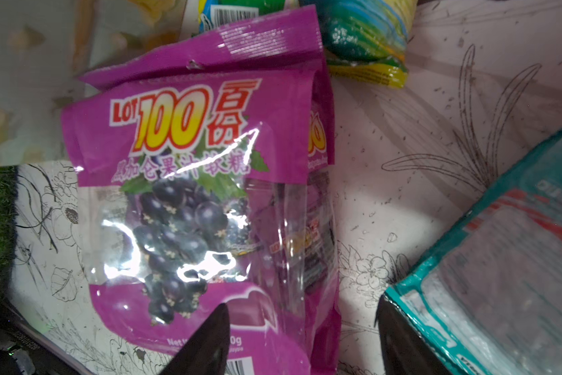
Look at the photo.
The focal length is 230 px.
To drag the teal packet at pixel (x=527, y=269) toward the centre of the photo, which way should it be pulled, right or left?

left

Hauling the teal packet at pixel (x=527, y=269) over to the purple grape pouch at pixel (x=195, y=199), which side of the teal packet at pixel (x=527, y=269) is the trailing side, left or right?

right

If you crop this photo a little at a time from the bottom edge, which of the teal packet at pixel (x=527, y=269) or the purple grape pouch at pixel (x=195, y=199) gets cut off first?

the teal packet

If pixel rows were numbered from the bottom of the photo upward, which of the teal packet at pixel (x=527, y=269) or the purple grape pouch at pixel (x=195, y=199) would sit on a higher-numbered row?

the purple grape pouch

